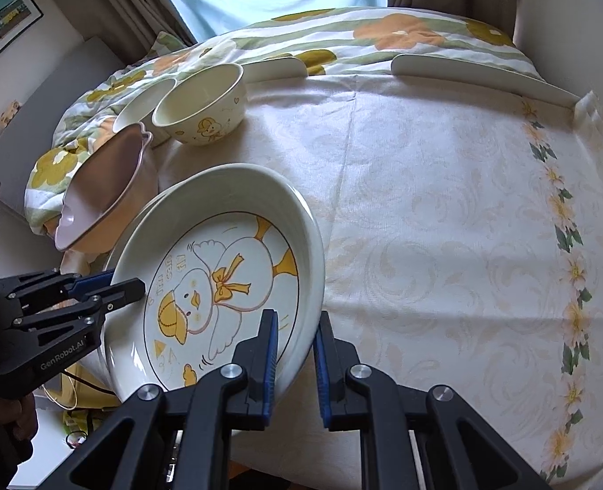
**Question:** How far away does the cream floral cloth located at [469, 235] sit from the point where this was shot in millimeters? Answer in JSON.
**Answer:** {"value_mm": 181}

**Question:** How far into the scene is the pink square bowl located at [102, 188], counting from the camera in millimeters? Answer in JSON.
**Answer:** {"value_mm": 300}

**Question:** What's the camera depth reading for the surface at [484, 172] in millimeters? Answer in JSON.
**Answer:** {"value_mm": 198}

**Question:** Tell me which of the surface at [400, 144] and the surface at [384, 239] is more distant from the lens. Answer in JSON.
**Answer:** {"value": "surface at [400, 144]"}

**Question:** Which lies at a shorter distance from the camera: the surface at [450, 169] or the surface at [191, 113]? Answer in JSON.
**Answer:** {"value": "surface at [450, 169]"}

